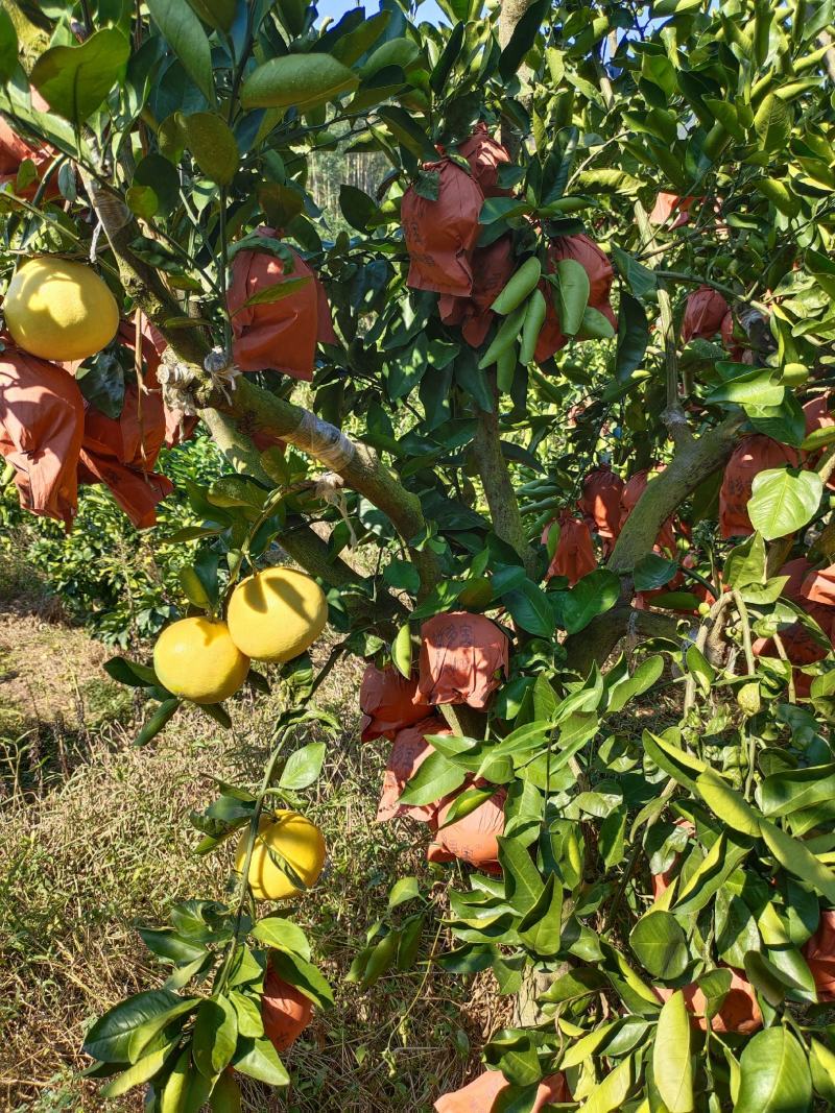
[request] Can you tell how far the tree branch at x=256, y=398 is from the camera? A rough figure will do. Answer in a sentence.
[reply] Relative to the camera, the tree branch at x=256, y=398 sits at a depth of 1.59 m.
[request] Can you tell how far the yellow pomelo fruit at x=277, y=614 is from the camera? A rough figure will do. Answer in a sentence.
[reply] Relative to the camera, the yellow pomelo fruit at x=277, y=614 sits at a depth of 1.59 m.
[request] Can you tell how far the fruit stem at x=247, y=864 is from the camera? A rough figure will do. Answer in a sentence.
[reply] Relative to the camera, the fruit stem at x=247, y=864 sits at a depth of 1.81 m.
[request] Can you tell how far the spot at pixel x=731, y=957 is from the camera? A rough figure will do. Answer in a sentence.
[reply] Relative to the camera, the spot at pixel x=731, y=957 sits at a depth of 1.47 m.
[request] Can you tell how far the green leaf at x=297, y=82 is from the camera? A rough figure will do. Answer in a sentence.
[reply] Relative to the camera, the green leaf at x=297, y=82 sits at a depth of 1.33 m.
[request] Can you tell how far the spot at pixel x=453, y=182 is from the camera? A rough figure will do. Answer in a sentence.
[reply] Relative to the camera, the spot at pixel x=453, y=182 sits at a depth of 1.84 m.
